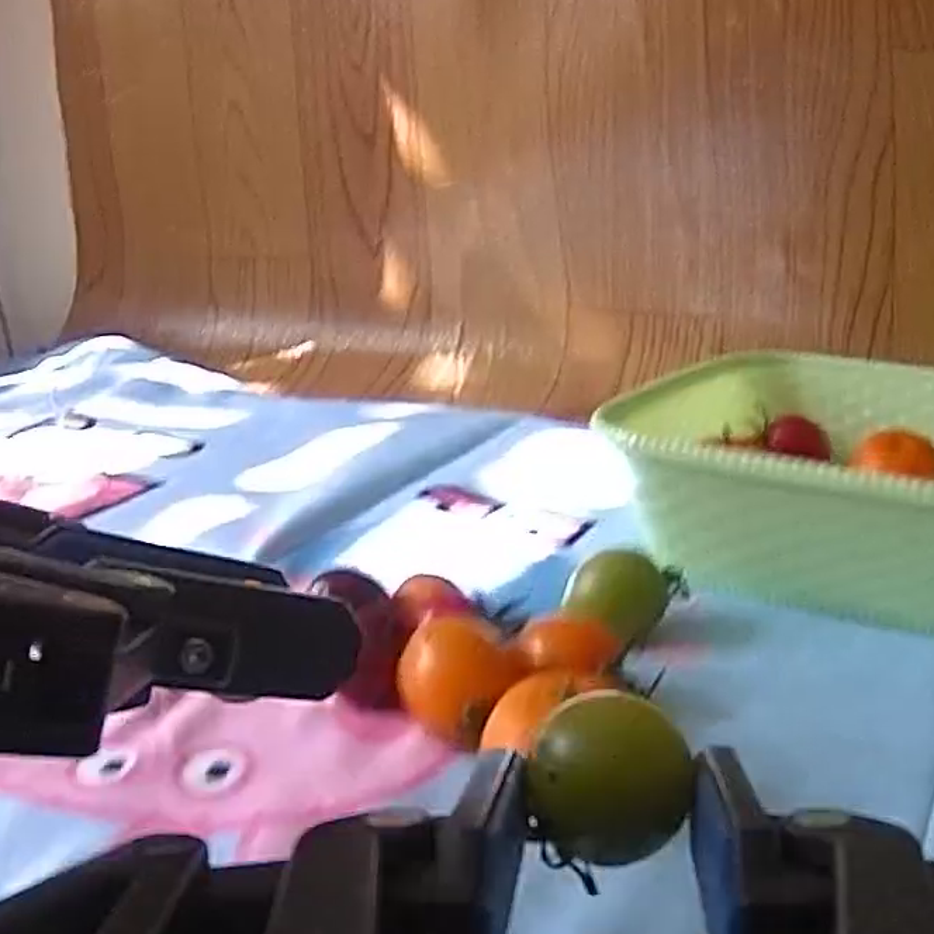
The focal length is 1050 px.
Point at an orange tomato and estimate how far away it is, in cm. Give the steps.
Pixel: (459, 667)
Opposite edges: (419, 725), (489, 624)
Size in pixels = sqrt((489 - 419)^2 + (725 - 624)^2) = 123 px
True size: about 3.2 cm
Depth = focal length * true size / size in pixels = 1050 * 3.2 / 123 = 27.3 cm
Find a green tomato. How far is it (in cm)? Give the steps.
Pixel: (608, 768)
Opposite edges: (610, 691), (610, 865)
Size in pixels = 865 - 691 = 174 px
True size: about 2.4 cm
Depth = focal length * true size / size in pixels = 1050 * 2.4 / 174 = 14.5 cm
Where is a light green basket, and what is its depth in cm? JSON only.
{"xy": [764, 528], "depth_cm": 32.8}
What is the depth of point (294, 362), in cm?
63.0
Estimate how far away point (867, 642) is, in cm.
31.6
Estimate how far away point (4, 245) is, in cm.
73.3
